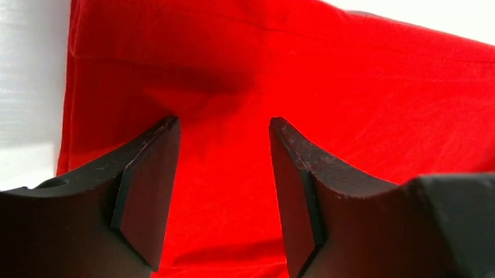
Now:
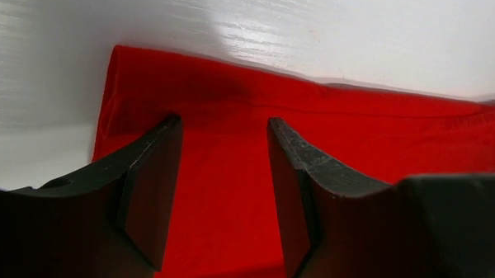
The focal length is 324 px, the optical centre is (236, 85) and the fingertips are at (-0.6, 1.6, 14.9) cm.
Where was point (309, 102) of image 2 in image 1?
[330, 32]
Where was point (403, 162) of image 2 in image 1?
[430, 116]
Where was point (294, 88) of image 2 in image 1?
[312, 13]
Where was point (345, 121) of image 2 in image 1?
[369, 61]
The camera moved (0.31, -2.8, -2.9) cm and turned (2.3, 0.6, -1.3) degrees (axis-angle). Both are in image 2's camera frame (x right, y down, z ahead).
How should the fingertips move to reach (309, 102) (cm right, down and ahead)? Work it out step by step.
In image 1: (330, 32)
Lens distortion: small
With the camera's turn undone = (330, 32) rotated by (-2.3, -0.6, 1.3) degrees = (327, 47)
Shift in y = 47 - 102 = -55 px
Pixels from centre = 47 - 85 = -38 px
Depth = (focal length * move down - pixels from centre * move ahead) / shift = (324 * (-2.8) - (-38) * (-2.9)) / (-55) = (-907.2 - 110.2) / (-55) = -1017.4 / (-55) = 18.5 cm
Right of the camera = (x - centre x) * depth / focal length = (309 - 236) * 18.5 / 324 = 4.2 cm
Down from the camera = (y - centre y) * depth / focal length = (102 - 85) * 18.5 / 324 = 1.0 cm
Offset = (right, down, depth) - fingertips = (4.2, 1.0, 18.5) - (-0.6, 1.6, 14.9) = (4.8, -0.6, 3.6) cm
Between the fingers? no
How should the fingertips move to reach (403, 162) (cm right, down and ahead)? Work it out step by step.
In image 1: (430, 116)
Lens distortion: small
With the camera's turn undone = (430, 116) rotated by (-2.3, -0.6, 1.3) degrees = (425, 133)
Shift in y = 133 - 162 = -29 px
Pixels from centre = 133 - 85 = 48 px
Depth = (focal length * move down - pixels from centre * move ahead) / shift = (324 * (-2.8) - 48 * (-2.9)) / (-29) = (-907.2 - (-139.2)) / (-29) = -768 / (-29) = 26.5 cm
Right of the camera = (x - centre x) * depth / focal length = (403 - 236) * 26.5 / 324 = 13.7 cm
Down from the camera = (y - centre y) * depth / focal length = (162 - 85) * 26.5 / 324 = 6.3 cm
Offset = (right, down, depth) - fingertips = (13.7, 6.3, 26.5) - (-0.6, 1.6, 14.9) = (14.3, 4.7, 11.6) cm
Between the fingers? no
